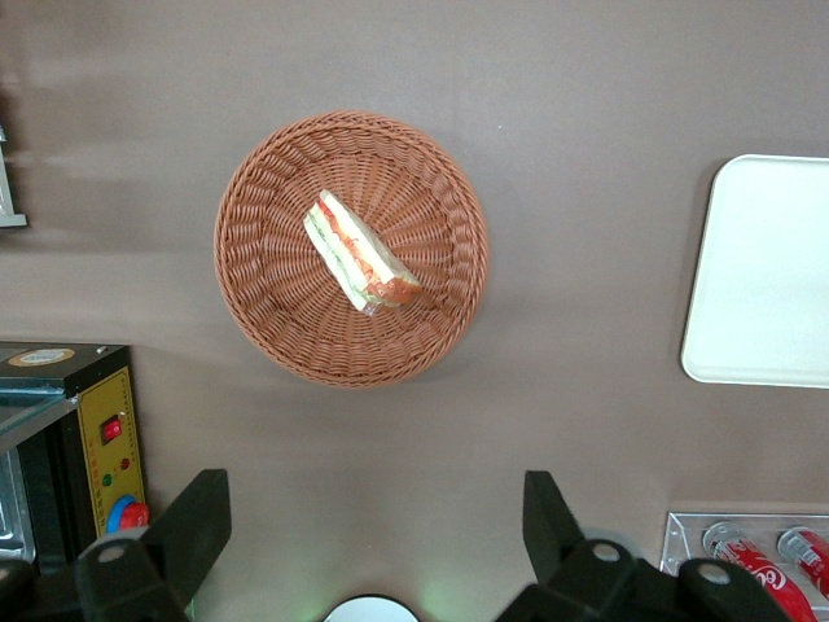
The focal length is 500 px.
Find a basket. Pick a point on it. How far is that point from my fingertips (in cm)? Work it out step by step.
Where the fingertips would meet: pixel (380, 478), depth: about 16.3 cm
Basket: pixel (261, 298), depth: about 57.7 cm
Forward = object depth - fingertip depth = 57.7 - 16.3 = 41.4 cm
Right of the fingertips: about -16.8 cm
Down from the fingertips: about -7.4 cm
Total distance = sqrt(forward^2 + right^2 + down^2) = sqrt(41.4^2 + (-16.8)^2 + (-7.4)^2) = 45.3 cm
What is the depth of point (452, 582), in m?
0.694
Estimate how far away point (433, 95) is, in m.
0.542
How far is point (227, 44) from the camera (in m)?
0.533
